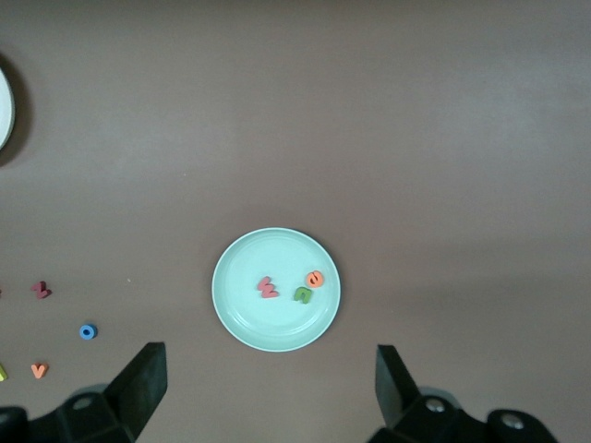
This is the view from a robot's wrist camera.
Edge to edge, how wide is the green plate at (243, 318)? 20.0 centimeters
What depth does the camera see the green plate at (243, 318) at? 57.5 centimeters
